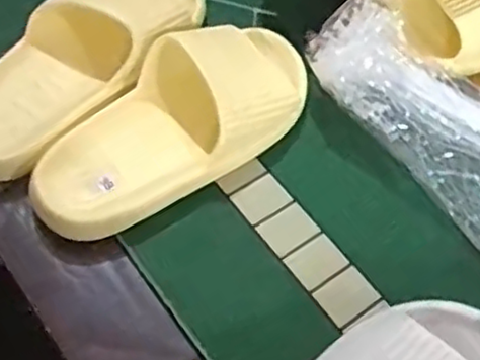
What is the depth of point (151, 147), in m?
0.480
